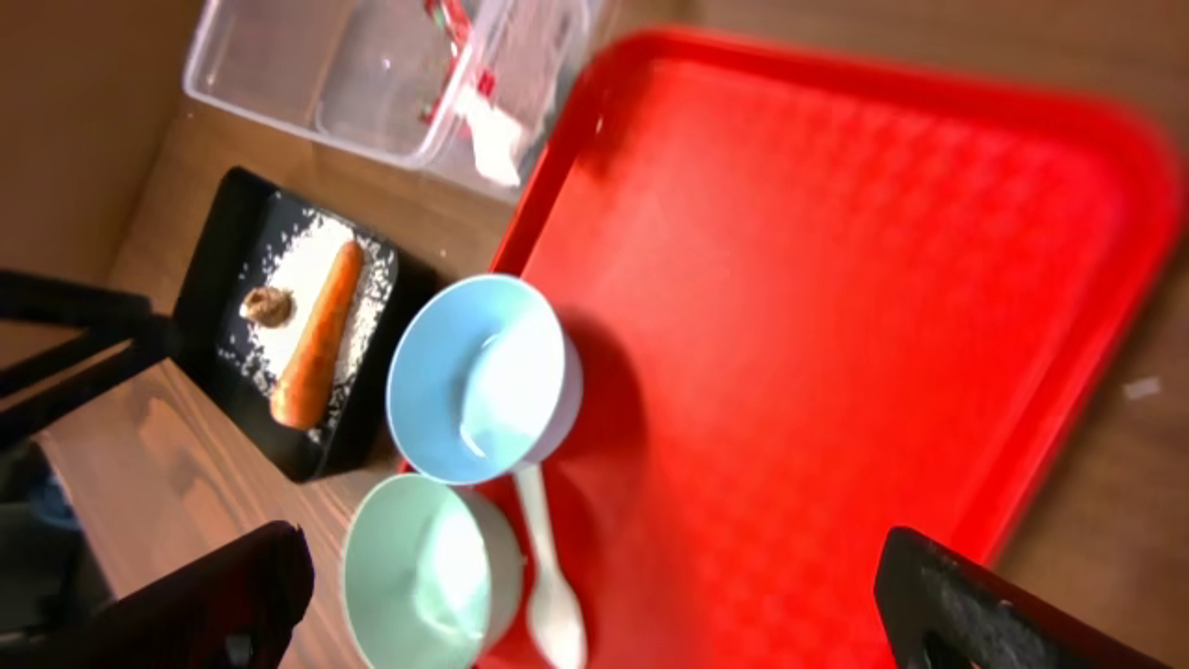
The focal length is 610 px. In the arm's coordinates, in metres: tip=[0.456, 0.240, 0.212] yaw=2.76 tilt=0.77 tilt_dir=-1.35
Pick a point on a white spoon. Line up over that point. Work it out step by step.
White spoon: pixel (554, 614)
Where the gripper would land: (812, 481)
Gap right in the image ≈ -0.142 m
Gap up in the image ≈ -0.079 m
Image right, in the arm's axes = (cos(yaw), sin(yaw)) = (cos(2.76), sin(2.76)) = (-0.928, 0.372)
Image up, in the arm's axes = (-sin(yaw), cos(yaw)) = (-0.372, -0.928)
Move = gap right × image right + gap up × image up = -0.142 × (-0.928, 0.372) + (-0.079) × (-0.372, -0.928) = (0.161, 0.020) m
New position = tip + move = (0.456, 0.240) + (0.161, 0.020) = (0.617, 0.260) m
Length of the move = √(0.161² + 0.020²) = 0.162 m
Lined up before moving (within 0.02 m)? 0.162 ≥ 0.02, so no
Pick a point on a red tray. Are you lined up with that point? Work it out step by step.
Red tray: pixel (840, 248)
Where the gripper would land: (812, 481)
Gap right in the image ≈ 0.020 m
Gap up in the image ≈ 0.112 m
Image right, in the arm's axes = (cos(yaw), sin(yaw)) = (cos(2.76), sin(2.76)) = (-0.928, 0.372)
Image up, in the arm's axes = (-sin(yaw), cos(yaw)) = (-0.372, -0.928)
Move = gap right × image right + gap up × image up = 0.020 × (-0.928, 0.372) + 0.112 × (-0.372, -0.928) = (-0.060, -0.096) m
New position = tip + move = (0.456, 0.240) + (-0.060, -0.096) = (0.396, 0.144) m
Length of the move = √((-0.060)² + (-0.096)²) = 0.113 m
Lined up (within 0.02 m)? 0.113 ≥ 0.02, so no
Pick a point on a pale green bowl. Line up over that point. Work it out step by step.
Pale green bowl: pixel (431, 554)
Where the gripper would land: (812, 481)
Gap right in the image ≈ -0.239 m
Gap up in the image ≈ -0.056 m
Image right, in the arm's axes = (cos(yaw), sin(yaw)) = (cos(2.76), sin(2.76)) = (-0.928, 0.372)
Image up, in the arm's axes = (-sin(yaw), cos(yaw)) = (-0.372, -0.928)
Move = gap right × image right + gap up × image up = -0.239 × (-0.928, 0.372) + (-0.056) × (-0.372, -0.928) = (0.243, -0.037) m
New position = tip + move = (0.456, 0.240) + (0.243, -0.037) = (0.699, 0.203) m
Length of the move = √(0.243² + (-0.037)²) = 0.246 m
Lined up before moving (within 0.02 m)? 0.246 ≥ 0.02, so no
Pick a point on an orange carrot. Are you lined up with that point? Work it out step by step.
Orange carrot: pixel (307, 380)
Where the gripper would land: (812, 481)
Gap right in the image ≈ -0.351 m
Gap up in the image ≈ 0.061 m
Image right, in the arm's axes = (cos(yaw), sin(yaw)) = (cos(2.76), sin(2.76)) = (-0.928, 0.372)
Image up, in the arm's axes = (-sin(yaw), cos(yaw)) = (-0.372, -0.928)
Move = gap right × image right + gap up × image up = -0.351 × (-0.928, 0.372) + 0.061 × (-0.372, -0.928) = (0.303, -0.187) m
New position = tip + move = (0.456, 0.240) + (0.303, -0.187) = (0.759, 0.053) m
Length of the move = √(0.303² + (-0.187)²) = 0.356 m
Lined up (within 0.02 m)? 0.356 ≥ 0.02, so no
